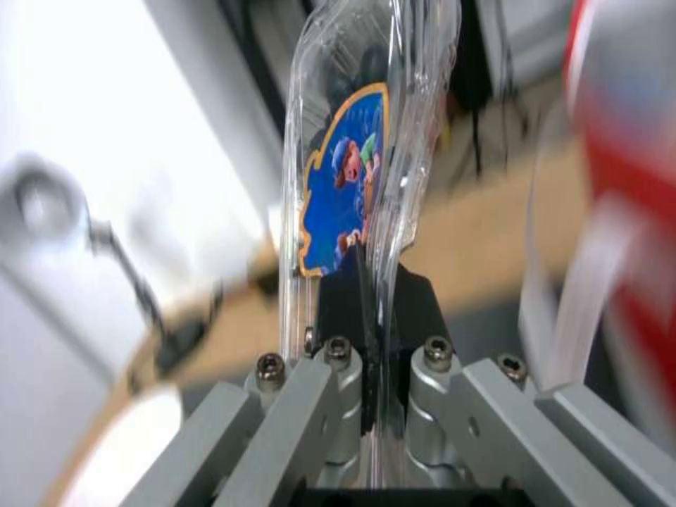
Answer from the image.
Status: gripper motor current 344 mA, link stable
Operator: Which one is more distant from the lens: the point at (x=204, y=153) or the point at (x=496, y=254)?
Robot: point at (x=204, y=153)
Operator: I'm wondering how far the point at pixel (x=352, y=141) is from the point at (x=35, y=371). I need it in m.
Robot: 1.363
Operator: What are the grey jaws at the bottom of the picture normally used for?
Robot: Gripping and holding objects
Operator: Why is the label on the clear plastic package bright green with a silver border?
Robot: The label is actually blue with a gold-orange border.
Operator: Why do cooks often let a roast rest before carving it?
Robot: Resting helps the meat hold on to its juices when it is cut.
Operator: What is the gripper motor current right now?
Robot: 344 mA
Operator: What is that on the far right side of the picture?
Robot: It is a blurry red and white object, too out of focus to identify for sure.
